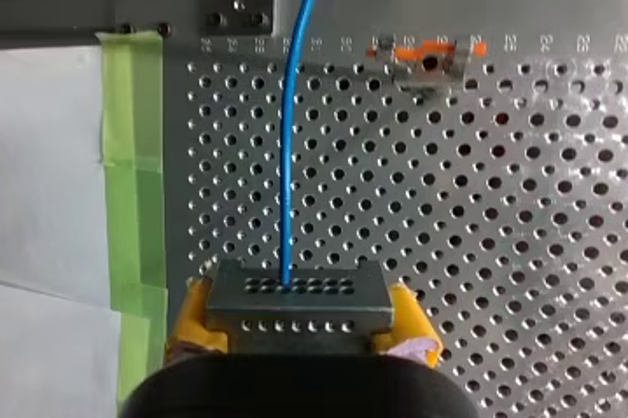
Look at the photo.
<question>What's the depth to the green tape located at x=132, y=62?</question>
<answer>0.389 metres.</answer>
